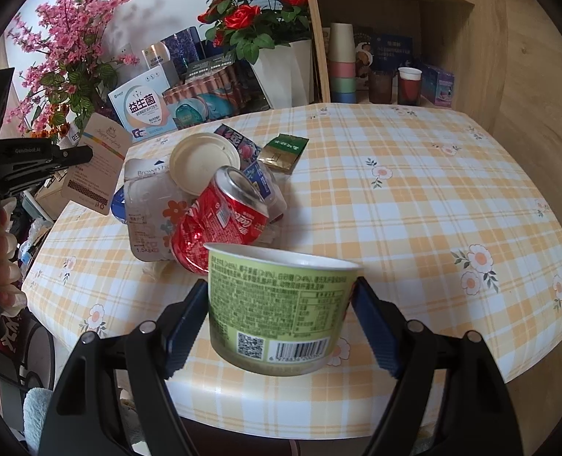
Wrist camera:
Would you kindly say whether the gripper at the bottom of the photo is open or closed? Closed around an object
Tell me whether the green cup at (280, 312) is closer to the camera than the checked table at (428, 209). yes
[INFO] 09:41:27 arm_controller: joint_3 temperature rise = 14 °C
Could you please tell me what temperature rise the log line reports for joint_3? The log line reports a temperature rise of 14 °C for joint_3.
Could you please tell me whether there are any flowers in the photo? Yes, there are.
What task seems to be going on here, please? Picking up and moving household items
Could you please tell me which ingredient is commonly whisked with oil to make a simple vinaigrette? Vinegar
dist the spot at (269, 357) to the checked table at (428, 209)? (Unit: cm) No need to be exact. 25 cm
